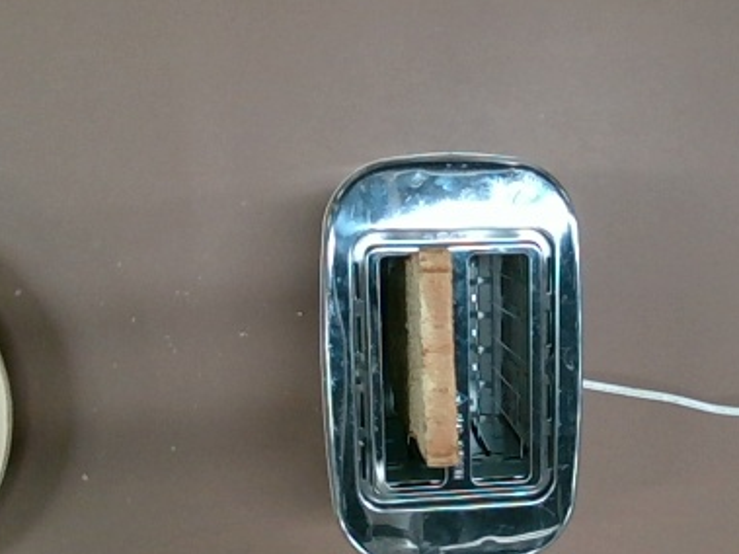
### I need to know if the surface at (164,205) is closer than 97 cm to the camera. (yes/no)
Yes

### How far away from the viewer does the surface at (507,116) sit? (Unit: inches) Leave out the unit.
23.8

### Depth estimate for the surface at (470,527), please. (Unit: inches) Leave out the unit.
18.0

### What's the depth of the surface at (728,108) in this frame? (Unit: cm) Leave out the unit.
60.1

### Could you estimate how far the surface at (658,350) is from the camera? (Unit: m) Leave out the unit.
0.619

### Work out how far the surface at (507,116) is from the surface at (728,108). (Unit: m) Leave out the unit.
0.186

